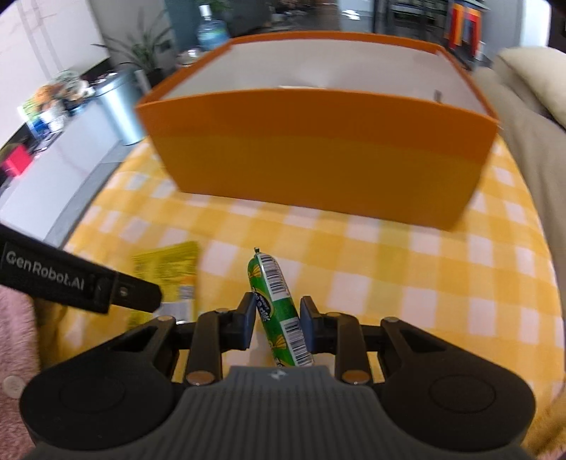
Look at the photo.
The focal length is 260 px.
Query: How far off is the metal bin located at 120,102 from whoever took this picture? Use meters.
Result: 1.013 m
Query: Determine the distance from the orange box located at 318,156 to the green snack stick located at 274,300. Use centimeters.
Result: 10.8 cm
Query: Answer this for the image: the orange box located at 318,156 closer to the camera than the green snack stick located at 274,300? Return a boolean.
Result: False
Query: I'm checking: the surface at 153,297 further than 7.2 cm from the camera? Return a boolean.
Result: True
